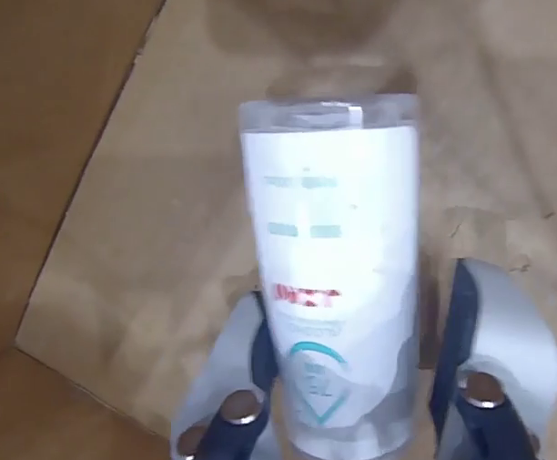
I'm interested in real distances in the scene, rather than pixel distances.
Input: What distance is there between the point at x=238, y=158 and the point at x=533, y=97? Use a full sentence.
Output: A straight line from the point at x=238, y=158 to the point at x=533, y=97 would be 3.4 in long.
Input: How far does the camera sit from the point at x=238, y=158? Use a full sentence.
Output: The image puts the point at x=238, y=158 at a depth of 5.5 in.
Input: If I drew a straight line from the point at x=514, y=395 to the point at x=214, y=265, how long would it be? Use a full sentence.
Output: A string stretched from the point at x=514, y=395 to the point at x=214, y=265 would measure 4.0 in.
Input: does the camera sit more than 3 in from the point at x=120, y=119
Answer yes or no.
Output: yes
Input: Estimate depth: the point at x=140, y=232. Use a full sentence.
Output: From the lens, the point at x=140, y=232 is about 6.2 in away.
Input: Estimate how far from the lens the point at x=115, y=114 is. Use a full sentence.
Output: The point at x=115, y=114 appears at a camera distance of 5.8 in.
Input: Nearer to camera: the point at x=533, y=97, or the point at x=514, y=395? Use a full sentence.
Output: The point at x=533, y=97 and the point at x=514, y=395 differ in depth, and the closer of them is the point at x=514, y=395.
